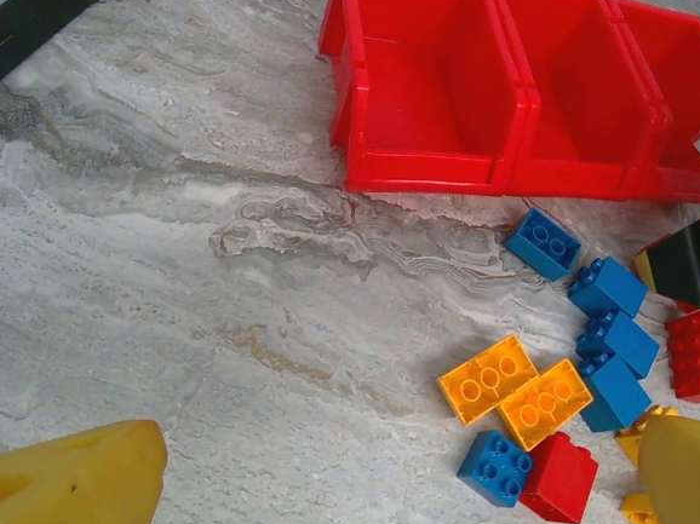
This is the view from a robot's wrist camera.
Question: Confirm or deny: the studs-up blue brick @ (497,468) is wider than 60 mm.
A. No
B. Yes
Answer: A

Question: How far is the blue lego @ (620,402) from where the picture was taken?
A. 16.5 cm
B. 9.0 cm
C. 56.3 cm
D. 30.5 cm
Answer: D

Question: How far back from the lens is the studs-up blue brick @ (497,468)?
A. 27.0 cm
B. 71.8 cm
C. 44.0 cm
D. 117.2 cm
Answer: A

